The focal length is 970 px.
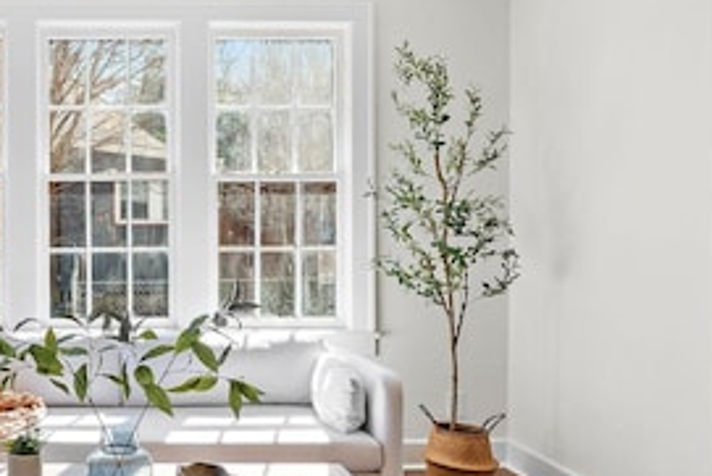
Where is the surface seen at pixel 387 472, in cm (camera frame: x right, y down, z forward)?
(12, 95, 399)

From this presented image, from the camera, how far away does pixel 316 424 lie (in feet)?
13.7

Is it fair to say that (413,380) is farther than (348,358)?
Yes

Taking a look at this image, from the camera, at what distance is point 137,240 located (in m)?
5.07

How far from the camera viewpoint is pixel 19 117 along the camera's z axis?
16.1 feet

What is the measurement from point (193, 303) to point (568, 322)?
1863 mm

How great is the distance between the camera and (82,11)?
16.2ft

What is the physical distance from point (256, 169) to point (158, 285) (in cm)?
82

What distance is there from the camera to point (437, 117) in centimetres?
500

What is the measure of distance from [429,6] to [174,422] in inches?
103

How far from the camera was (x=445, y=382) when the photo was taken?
5332 mm

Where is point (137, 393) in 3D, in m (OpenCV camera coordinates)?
(-1.04, 0.74, 4.50)

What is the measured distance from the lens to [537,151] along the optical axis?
516 centimetres

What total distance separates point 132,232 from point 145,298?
1.18 feet

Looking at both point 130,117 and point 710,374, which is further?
point 130,117

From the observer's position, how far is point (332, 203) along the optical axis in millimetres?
5325

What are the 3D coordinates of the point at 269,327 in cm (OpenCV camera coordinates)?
(-47, 48, 514)

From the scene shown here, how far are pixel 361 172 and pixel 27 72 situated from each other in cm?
184

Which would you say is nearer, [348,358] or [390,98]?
[348,358]

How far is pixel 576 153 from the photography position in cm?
477

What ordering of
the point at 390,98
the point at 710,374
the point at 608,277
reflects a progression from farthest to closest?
1. the point at 390,98
2. the point at 608,277
3. the point at 710,374

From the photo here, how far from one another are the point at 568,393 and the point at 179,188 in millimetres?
2185

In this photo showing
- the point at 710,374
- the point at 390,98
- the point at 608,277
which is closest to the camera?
the point at 710,374
